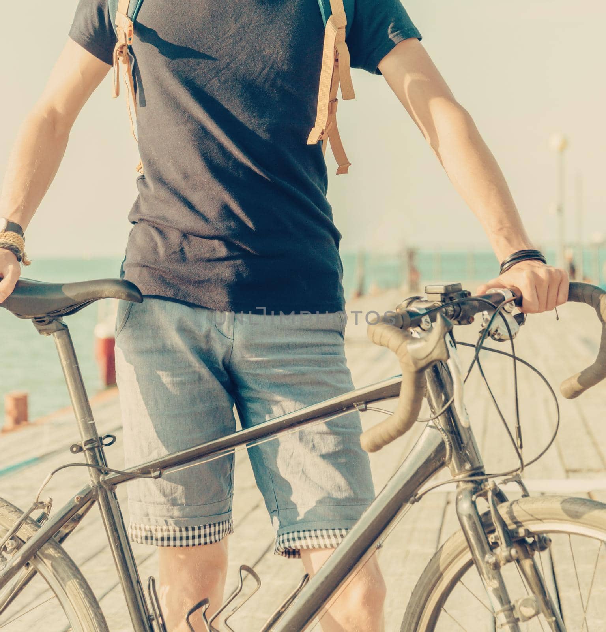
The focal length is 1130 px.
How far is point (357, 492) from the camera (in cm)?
196.3
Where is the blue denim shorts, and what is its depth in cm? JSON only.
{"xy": [201, 407], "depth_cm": 197.0}
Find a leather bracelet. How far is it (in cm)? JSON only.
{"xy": [521, 258], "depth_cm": 170.8}
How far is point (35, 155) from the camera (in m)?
2.05
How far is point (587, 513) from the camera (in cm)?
162.3
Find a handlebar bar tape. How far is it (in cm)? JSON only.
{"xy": [410, 370], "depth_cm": 154.2}
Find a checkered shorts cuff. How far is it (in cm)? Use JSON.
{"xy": [180, 533], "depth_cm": 199.2}
